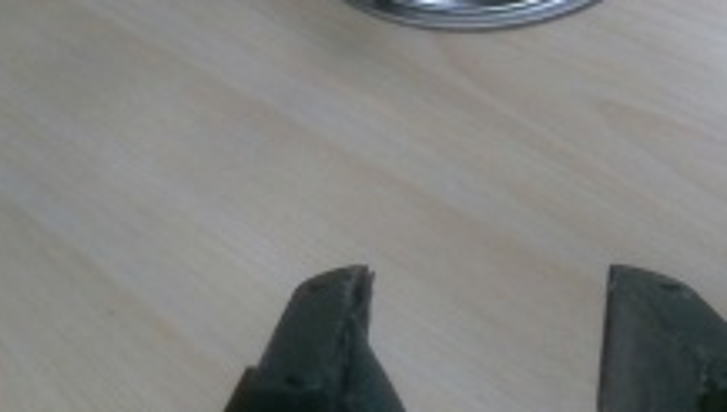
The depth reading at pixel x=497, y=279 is 8.1 in.
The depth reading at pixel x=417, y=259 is 8.5 in.
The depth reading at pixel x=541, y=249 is 8.3 in.
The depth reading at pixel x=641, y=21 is 10.5 in.
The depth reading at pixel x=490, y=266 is 8.3 in.
